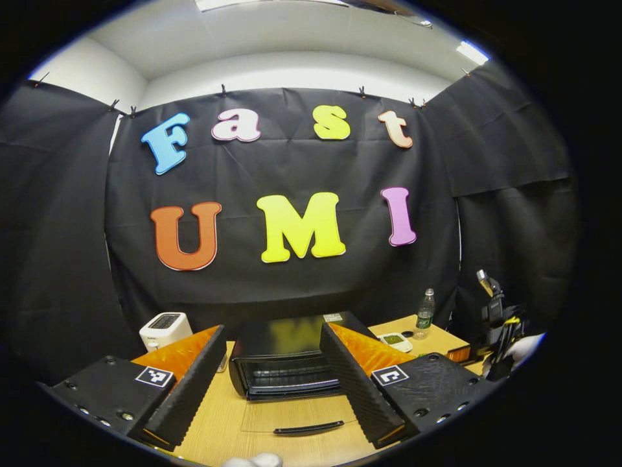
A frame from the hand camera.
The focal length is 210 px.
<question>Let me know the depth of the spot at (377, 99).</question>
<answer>The camera is 34.5 inches from the spot at (377, 99).</answer>
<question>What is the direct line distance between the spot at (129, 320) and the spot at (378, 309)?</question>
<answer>That's roughly 42.5 inches.</answer>
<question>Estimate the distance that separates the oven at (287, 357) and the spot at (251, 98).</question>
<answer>I get 43.2 inches.</answer>
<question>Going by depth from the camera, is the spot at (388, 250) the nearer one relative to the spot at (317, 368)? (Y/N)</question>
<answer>N</answer>
